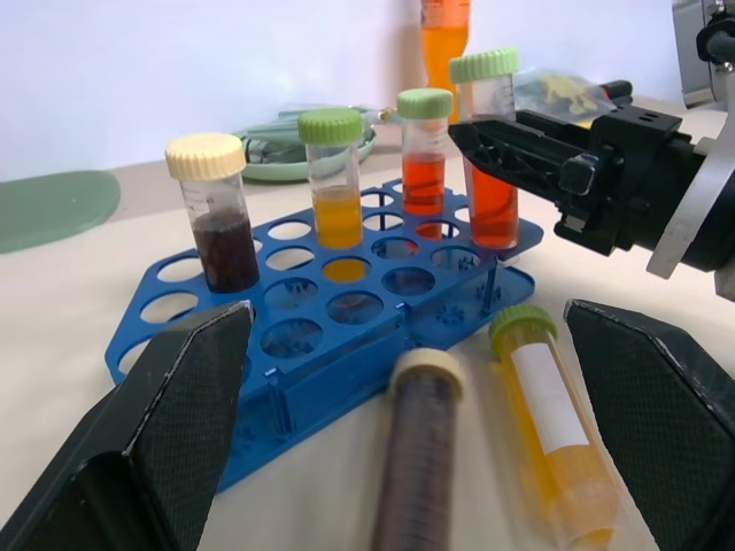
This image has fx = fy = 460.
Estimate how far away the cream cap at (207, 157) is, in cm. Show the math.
Real size: about 3.4 cm
Endpoints: (165, 157), (244, 157)
Size in the image = 244 - 165 = 79 px
Depth = focal length * real size / size in the image = 460 * 3.4 / 79 = 19.8 cm
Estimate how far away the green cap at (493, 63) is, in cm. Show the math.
Real size: about 3.2 cm
Endpoints: (450, 72), (517, 59)
Size in the image = sqrt((517 - 450)^2 + (72 - 59)^2) = 68 px
Depth = focal length * real size / size in the image = 460 * 3.2 / 68 = 21.6 cm
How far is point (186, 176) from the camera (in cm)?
20.3
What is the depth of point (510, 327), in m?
0.244
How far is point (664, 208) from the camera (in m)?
0.192
